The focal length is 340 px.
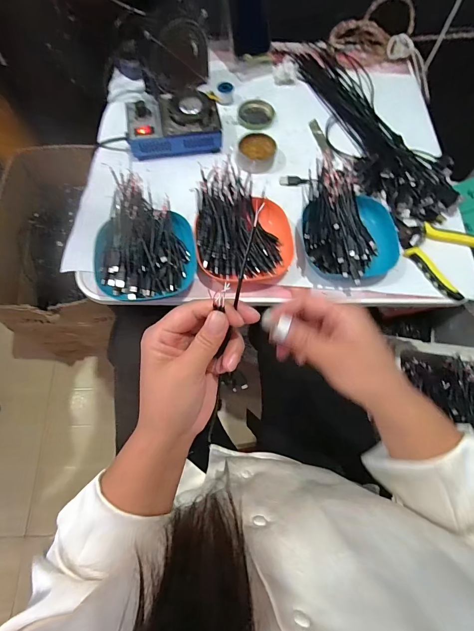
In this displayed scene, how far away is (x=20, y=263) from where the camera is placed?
83.9 cm

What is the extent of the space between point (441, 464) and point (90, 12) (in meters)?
0.91

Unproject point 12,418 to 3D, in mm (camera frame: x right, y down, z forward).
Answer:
(-605, 278, 904)

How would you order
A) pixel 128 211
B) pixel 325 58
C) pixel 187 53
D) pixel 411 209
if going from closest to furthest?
pixel 128 211 → pixel 411 209 → pixel 187 53 → pixel 325 58

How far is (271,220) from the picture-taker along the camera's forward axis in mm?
518

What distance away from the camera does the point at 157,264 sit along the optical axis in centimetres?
47.0

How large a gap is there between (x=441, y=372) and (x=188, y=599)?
635 millimetres

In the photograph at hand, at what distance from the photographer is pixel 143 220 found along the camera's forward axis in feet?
1.56

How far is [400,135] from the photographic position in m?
0.59

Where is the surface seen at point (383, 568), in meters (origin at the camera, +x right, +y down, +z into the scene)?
(0.097, 0.168, 0.221)

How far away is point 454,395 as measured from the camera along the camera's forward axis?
0.62 m

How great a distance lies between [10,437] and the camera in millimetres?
885

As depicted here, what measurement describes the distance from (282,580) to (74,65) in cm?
89.5

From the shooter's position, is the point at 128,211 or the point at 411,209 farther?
the point at 411,209

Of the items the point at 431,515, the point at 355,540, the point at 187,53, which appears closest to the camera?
the point at 355,540

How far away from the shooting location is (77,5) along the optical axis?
0.62 metres

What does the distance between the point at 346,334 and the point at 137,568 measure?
236 millimetres

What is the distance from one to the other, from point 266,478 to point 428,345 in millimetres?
581

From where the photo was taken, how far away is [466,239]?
1.691 ft

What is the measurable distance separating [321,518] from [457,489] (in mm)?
126

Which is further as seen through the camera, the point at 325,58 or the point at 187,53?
the point at 325,58

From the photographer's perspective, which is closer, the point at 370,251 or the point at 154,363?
the point at 154,363

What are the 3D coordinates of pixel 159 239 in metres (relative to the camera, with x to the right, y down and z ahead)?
(-0.110, -0.108, 0.477)
